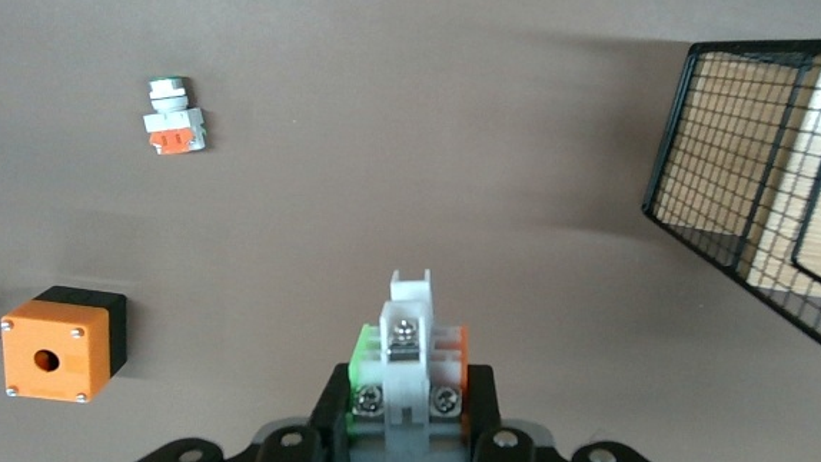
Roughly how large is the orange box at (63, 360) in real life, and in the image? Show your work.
Real span: about 10.3 cm
Edge pixels: (63, 286), (63, 401)
Apparent span = 401 - 286 = 115 px
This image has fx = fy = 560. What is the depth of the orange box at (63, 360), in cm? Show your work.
Distance = focal length * real span / apparent span = 560 * 10.3 / 115 = 50.2 cm
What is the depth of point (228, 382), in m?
0.555
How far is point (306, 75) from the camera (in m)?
0.475
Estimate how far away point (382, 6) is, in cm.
46.2
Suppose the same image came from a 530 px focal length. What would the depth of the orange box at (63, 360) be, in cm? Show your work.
Distance = focal length * real span / apparent span = 530 * 10.3 / 115 = 47.5 cm
